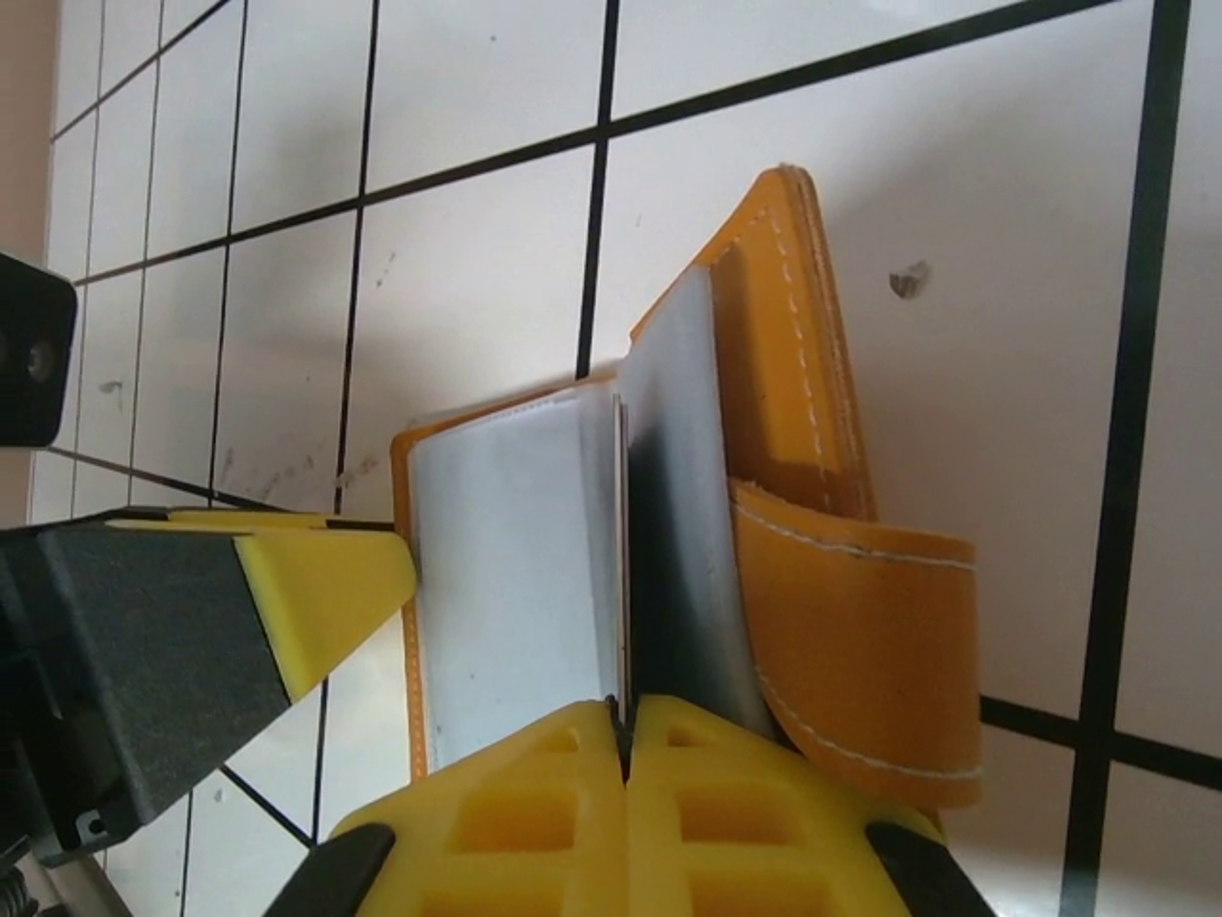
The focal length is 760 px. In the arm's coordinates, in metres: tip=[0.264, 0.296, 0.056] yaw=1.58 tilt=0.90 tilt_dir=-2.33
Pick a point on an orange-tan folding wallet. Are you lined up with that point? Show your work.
Orange-tan folding wallet: pixel (860, 606)
Where the gripper would land if lowered straight down: (808, 691)
Gap right in the picture ~ 0.034 m
Gap up in the picture ~ 0.019 m
Picture right, in the arm's axes = (cos(yaw), sin(yaw)) = (cos(1.58), sin(1.58)) = (-0.009, 1.000)
Picture up, in the arm's axes = (-sin(yaw), cos(yaw)) = (-1.000, -0.009)
Move = gap right * picture right + gap up * picture up = 0.034 * (-0.009, 1.000) + 0.019 * (-1.000, -0.009) = (-0.019, 0.034) m
New position = tip + move = (0.264, 0.296) + (-0.019, 0.034) = (0.245, 0.330) m
Distance to move = sqrt((-0.019)**2 + 0.034**2) = 0.039 m
Lined up (within 0.02 m)? 0.039 >= 0.02, so no
